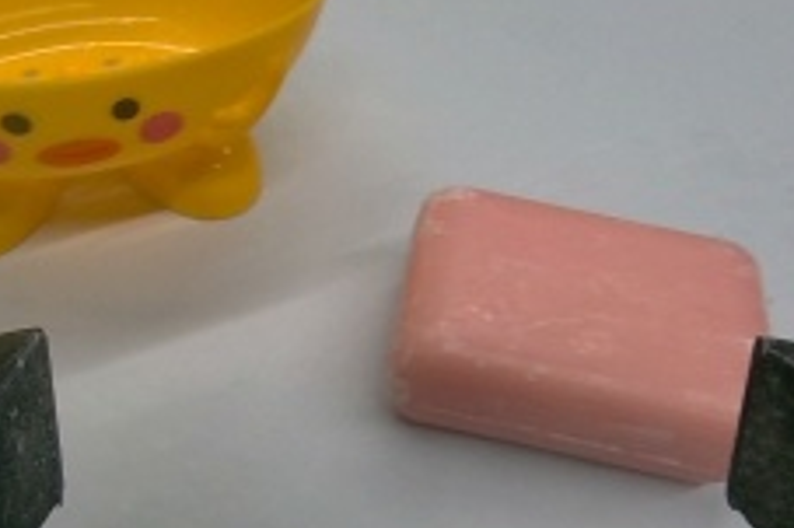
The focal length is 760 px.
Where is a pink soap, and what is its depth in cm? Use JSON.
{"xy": [575, 330], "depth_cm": 15.0}
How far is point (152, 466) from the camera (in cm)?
15.9
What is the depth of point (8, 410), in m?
0.080
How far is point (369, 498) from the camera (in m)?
0.158
